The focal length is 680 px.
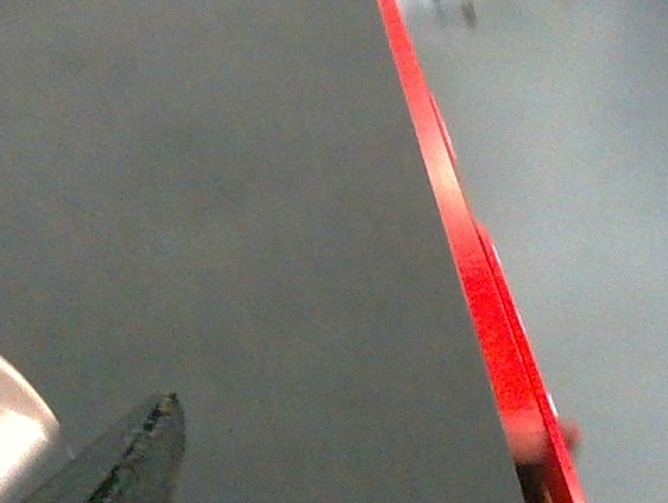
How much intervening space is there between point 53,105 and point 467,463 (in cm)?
65.5

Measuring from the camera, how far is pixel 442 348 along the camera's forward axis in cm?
51.0

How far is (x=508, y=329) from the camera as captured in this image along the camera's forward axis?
0.526 metres

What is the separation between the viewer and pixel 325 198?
2.198 feet

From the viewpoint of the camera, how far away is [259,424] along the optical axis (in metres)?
0.458

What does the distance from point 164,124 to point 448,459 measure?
0.530m

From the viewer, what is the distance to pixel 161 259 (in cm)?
59.7

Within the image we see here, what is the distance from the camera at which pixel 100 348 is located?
0.515m

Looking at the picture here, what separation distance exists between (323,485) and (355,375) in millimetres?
91

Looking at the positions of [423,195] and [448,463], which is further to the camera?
[423,195]

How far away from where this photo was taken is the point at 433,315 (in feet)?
1.758

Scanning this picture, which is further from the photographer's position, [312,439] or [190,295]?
[190,295]

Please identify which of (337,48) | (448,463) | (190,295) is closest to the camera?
(448,463)

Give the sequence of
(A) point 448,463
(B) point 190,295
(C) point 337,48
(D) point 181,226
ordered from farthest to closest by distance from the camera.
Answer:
(C) point 337,48 → (D) point 181,226 → (B) point 190,295 → (A) point 448,463

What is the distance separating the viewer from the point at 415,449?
0.441 m

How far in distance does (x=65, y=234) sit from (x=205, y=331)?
19.2 centimetres

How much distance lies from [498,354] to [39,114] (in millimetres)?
608

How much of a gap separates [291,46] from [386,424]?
0.663 metres

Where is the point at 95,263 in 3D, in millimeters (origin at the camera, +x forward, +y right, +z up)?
(594, -204, -10)

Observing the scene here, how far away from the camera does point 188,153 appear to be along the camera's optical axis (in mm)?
740

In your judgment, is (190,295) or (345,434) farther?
(190,295)

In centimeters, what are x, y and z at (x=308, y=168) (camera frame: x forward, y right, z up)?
(71.4, -2.6, 8.8)

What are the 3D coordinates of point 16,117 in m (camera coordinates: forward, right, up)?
(0.802, -0.366, 0.155)
